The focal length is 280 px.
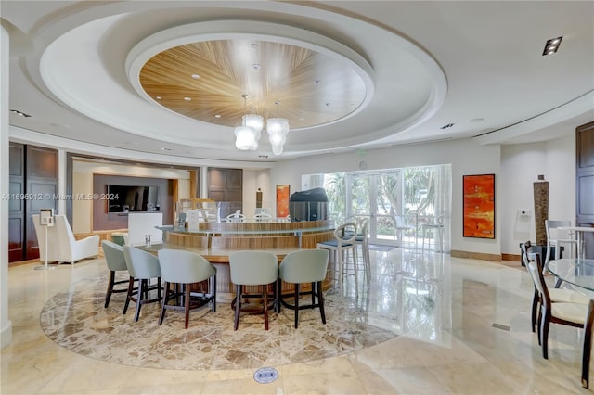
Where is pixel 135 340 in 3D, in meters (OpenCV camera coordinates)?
(-1.62, 1.44, 2.83)

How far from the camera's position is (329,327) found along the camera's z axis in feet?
10.3

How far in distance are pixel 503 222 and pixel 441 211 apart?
134cm

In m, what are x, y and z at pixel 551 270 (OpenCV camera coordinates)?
(2.62, 0.75, 2.89)

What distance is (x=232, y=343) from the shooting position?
2789 millimetres

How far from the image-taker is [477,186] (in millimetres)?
6578

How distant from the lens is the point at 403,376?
7.43 feet

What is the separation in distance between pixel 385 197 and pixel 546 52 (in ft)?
18.4

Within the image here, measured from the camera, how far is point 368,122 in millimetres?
5676

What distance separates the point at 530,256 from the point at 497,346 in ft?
3.03

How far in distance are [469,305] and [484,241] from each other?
3.49 m

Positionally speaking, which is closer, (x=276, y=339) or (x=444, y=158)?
(x=276, y=339)

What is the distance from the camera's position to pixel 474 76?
3.30 meters

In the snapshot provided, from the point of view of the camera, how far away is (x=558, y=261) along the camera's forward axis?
3.35 metres

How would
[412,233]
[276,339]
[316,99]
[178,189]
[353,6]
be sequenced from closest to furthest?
[353,6] < [276,339] < [316,99] < [412,233] < [178,189]

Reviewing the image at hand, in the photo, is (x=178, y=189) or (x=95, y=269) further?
(x=178, y=189)

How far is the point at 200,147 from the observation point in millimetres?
7500

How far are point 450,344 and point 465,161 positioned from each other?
208 inches

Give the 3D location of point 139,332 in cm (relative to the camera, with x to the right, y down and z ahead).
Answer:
(-169, 145, 302)

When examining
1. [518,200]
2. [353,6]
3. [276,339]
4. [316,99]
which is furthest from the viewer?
[518,200]

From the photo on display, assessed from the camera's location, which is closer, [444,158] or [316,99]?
[316,99]

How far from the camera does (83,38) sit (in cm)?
273

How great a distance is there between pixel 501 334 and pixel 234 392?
276 centimetres
